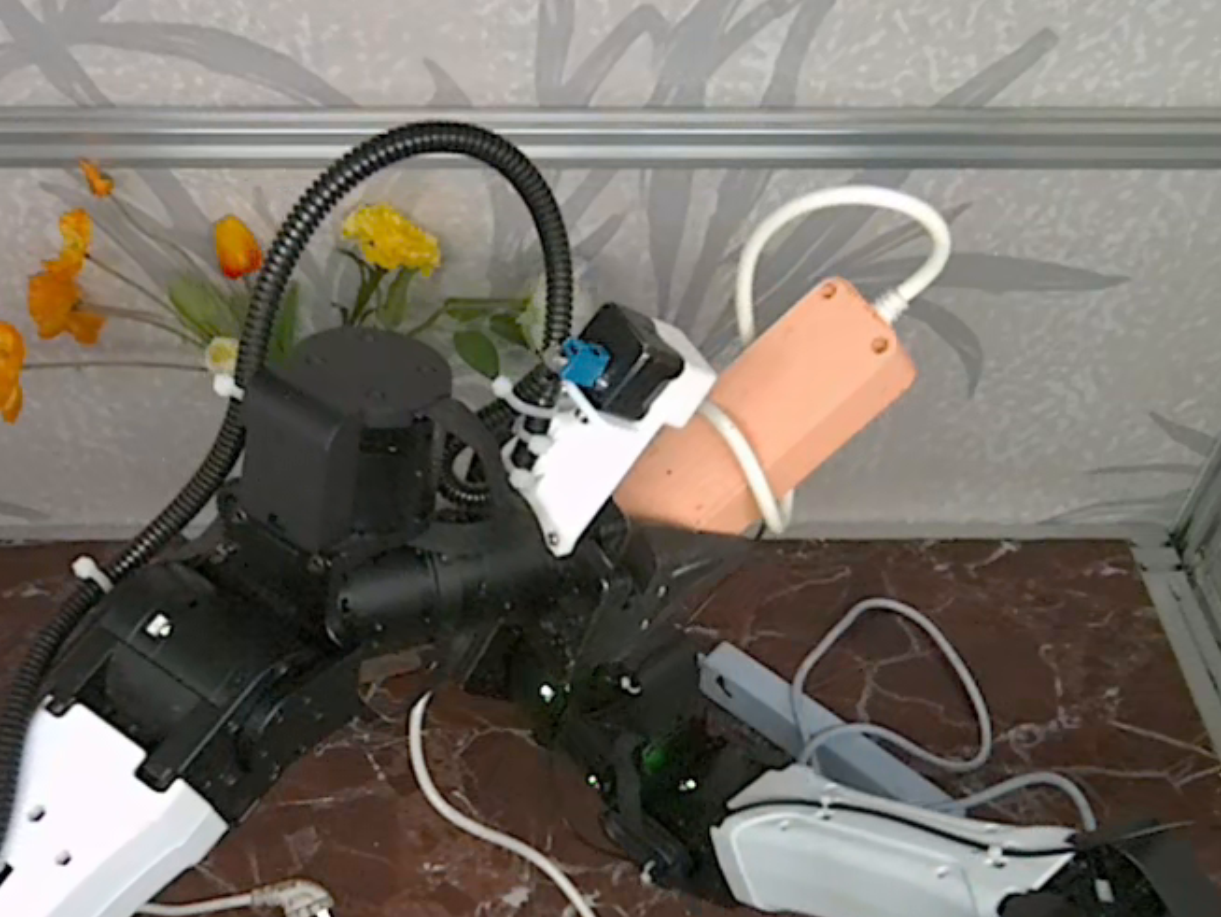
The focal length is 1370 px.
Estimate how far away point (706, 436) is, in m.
0.570
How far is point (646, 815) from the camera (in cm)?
71.8
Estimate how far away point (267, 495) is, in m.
0.467
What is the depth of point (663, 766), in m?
0.739
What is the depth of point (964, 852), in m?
0.587
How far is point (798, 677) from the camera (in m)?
1.067
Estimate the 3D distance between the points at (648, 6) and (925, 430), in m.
0.455
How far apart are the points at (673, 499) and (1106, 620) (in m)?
0.740
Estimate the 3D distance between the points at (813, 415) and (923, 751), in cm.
56.4
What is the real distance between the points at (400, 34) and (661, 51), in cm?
17.9
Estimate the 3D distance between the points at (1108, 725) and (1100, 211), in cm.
39.8
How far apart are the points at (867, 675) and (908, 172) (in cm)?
39.4
